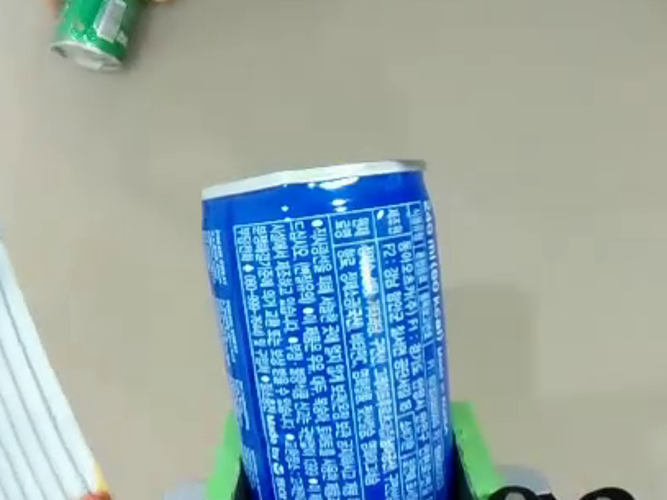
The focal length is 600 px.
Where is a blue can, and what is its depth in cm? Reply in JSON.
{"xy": [340, 369], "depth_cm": 10.4}
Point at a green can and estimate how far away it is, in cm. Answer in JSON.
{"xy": [102, 5], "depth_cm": 34.0}
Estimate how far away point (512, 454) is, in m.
0.26
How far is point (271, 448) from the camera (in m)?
0.11
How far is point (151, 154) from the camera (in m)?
0.37
